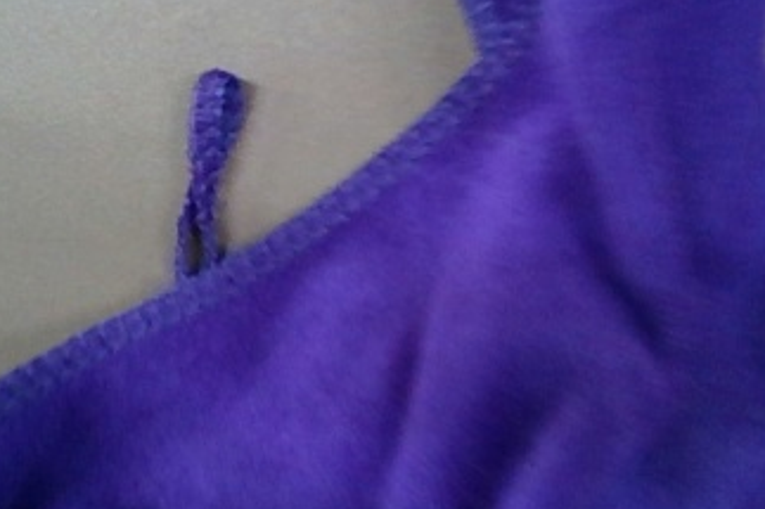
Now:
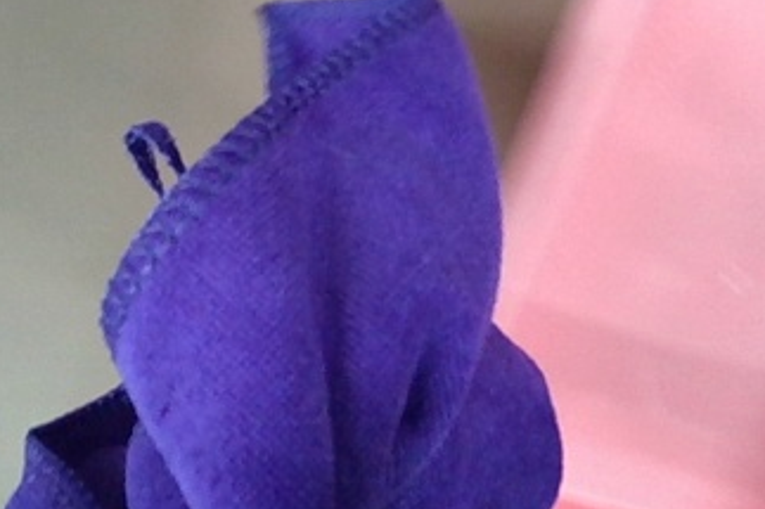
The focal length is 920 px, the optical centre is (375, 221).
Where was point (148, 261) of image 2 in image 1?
moved
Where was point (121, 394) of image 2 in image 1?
moved
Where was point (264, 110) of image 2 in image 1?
moved
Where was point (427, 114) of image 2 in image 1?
moved
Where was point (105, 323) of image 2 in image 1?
moved
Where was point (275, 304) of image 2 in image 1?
moved
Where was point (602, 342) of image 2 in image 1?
out of view
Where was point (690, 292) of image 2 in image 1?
out of view
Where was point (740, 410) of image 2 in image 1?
out of view
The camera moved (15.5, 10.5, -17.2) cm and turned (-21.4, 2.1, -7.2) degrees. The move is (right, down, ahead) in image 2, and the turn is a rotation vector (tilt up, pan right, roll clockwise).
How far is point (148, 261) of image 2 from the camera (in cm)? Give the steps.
Match in image 1: it moved, so can't triangulate
Estimated depth ≈ 12.4 cm
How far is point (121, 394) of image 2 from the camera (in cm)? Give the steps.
Match in image 1: it moved, so can't triangulate
Estimated depth ≈ 17.5 cm
